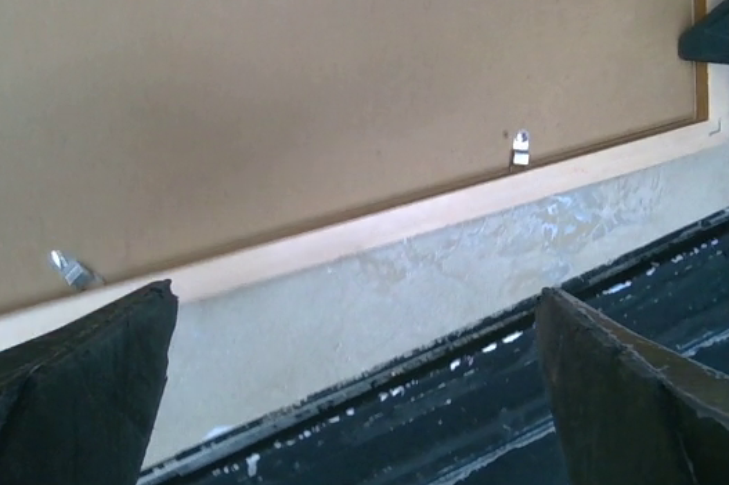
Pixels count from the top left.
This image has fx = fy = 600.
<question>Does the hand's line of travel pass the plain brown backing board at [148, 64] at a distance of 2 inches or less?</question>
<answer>no</answer>
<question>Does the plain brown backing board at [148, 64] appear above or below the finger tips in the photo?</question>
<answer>above</answer>
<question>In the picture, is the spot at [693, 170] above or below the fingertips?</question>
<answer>above</answer>
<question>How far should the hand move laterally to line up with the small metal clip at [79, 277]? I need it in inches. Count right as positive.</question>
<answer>-4.5</answer>
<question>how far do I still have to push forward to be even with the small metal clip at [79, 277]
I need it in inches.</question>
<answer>2.1</answer>
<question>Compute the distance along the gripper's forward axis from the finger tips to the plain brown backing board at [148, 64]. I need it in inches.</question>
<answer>4.2</answer>
